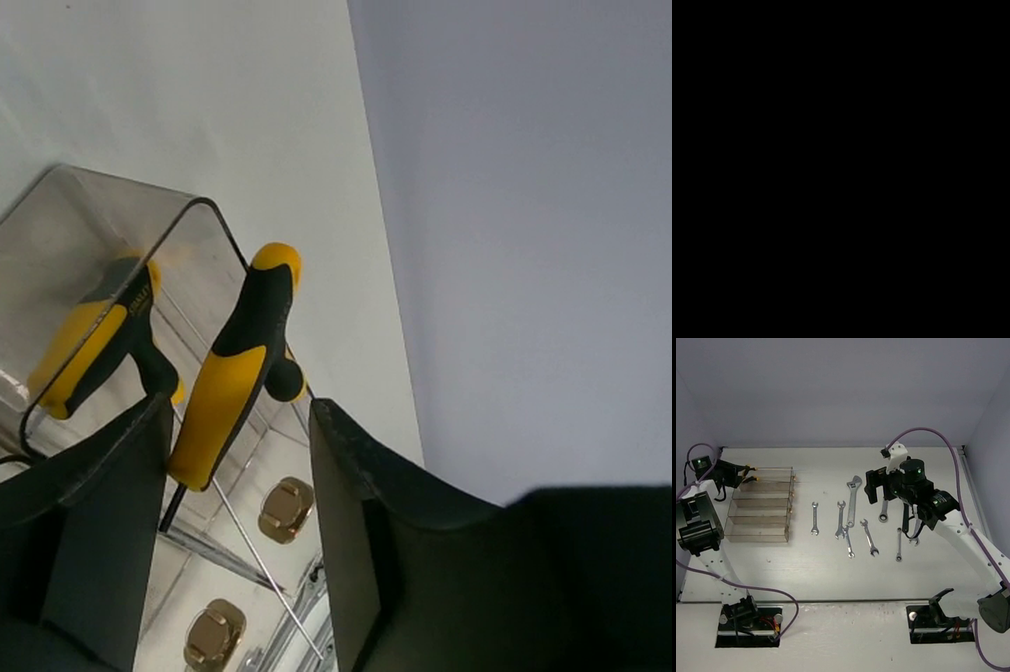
Along the approach axis only, how far from the fingertips to the end bin near (3, 280)?
Answer:
approximately 3.8 cm
What's the spacing between the jaw tips and the yellow-black handled rod near (233, 365)?
Answer:
approximately 1.4 cm
